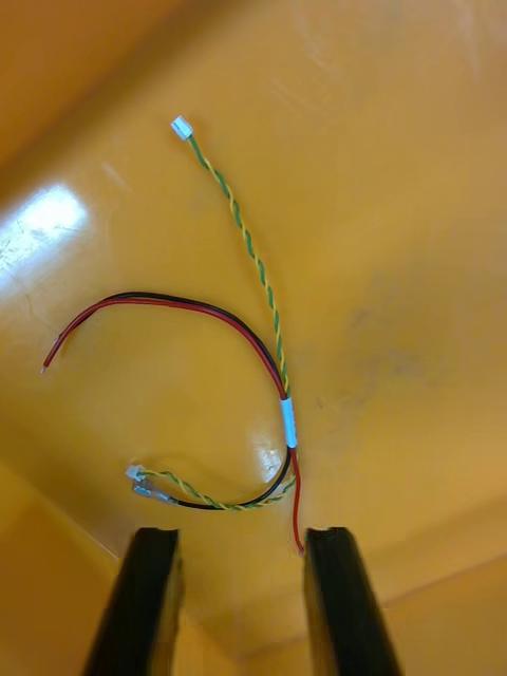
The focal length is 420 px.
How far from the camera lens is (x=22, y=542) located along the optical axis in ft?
0.573

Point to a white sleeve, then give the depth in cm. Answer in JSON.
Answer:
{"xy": [287, 423], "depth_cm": 17.1}

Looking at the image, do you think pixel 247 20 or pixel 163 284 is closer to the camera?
pixel 247 20

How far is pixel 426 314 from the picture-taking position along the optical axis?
0.152 metres

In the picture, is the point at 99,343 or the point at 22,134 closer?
the point at 22,134

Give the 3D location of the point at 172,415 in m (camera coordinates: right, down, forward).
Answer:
(-0.029, 0.032, 0.171)

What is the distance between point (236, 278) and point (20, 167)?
0.078 m

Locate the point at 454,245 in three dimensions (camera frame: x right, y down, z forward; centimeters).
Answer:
(7.2, -3.2, 14.2)

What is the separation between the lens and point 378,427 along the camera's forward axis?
17.4 centimetres

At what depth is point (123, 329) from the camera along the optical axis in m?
0.155

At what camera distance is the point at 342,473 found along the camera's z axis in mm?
184

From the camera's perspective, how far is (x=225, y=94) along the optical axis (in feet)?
0.403

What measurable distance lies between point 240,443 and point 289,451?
22mm

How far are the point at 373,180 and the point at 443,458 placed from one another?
0.403ft

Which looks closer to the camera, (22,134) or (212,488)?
(22,134)

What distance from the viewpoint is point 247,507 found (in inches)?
7.57

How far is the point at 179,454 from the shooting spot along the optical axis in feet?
0.590

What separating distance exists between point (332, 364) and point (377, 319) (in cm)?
2.4
